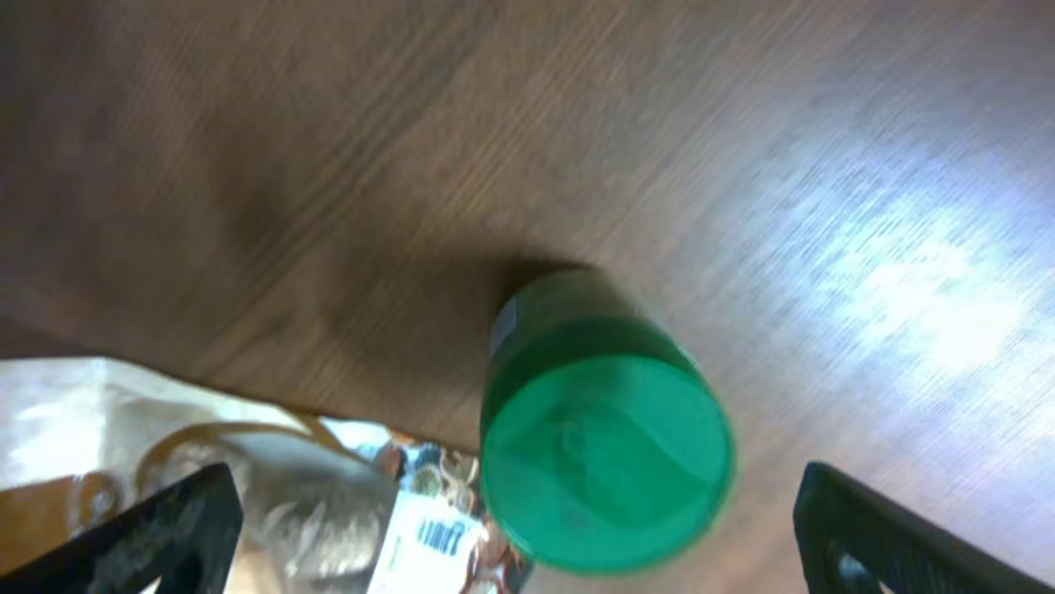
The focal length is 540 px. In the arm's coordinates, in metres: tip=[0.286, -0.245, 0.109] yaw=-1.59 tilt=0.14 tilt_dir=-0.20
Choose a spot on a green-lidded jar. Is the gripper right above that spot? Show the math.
Green-lidded jar: at (609, 436)
Going straight down, the gripper lands at: (519, 399)
Gap right in the image ≈ 0.022 m
Gap up in the image ≈ -0.010 m
Image right, in the arm's axes = (cos(yaw), sin(yaw)) = (cos(-1.59), sin(-1.59)) = (-0.019, -1.000)
Image up, in the arm's axes = (-sin(yaw), cos(yaw)) = (1.000, -0.019)
Move = gap right × image right + gap up × image up = 0.022 × (-0.019, -1.000) + (-0.010) × (1.000, -0.019) = (-0.010, -0.022) m
Goal = tip + move = (0.286, -0.245) + (-0.010, -0.022) = (0.276, -0.267) m
Distance to move = √((-0.010)² + (-0.022)²) = 0.024 m
Lined up (within 0.02 m)? 0.024 ≥ 0.02, so no
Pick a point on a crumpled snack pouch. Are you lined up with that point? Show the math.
Crumpled snack pouch: at (249, 462)
Going straight down, the gripper lands at: (519, 399)
Gap right in the image ≈ -0.103 m
Gap up in the image ≈ -0.060 m
Image right, in the arm's axes = (cos(yaw), sin(yaw)) = (cos(-1.59), sin(-1.59)) = (-0.019, -1.000)
Image up, in the arm's axes = (-sin(yaw), cos(yaw)) = (1.000, -0.019)
Move = gap right × image right + gap up × image up = -0.103 × (-0.019, -1.000) + (-0.060) × (1.000, -0.019) = (-0.058, 0.104) m
Goal = tip + move = (0.286, -0.245) + (-0.058, 0.104) = (0.228, -0.141) m
Distance to move = √((-0.058)² + 0.104²) = 0.119 m
Lined up (within 0.02 m)? 0.119 ≥ 0.02, so no
